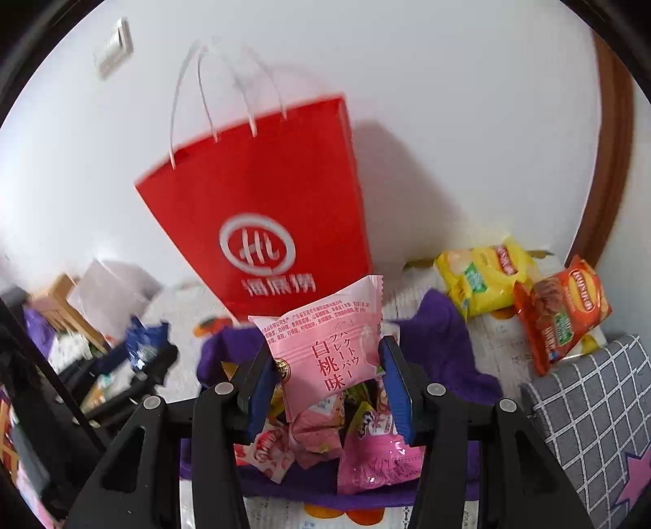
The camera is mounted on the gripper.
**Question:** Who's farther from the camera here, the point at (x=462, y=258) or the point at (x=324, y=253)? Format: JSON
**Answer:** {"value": "point at (x=462, y=258)"}

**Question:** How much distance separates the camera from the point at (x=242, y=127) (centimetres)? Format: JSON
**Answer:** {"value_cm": 24.5}

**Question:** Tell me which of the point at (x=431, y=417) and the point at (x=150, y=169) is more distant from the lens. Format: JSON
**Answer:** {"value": "point at (x=150, y=169)"}

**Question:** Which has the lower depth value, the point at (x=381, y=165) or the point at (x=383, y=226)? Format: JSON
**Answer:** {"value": "point at (x=381, y=165)"}

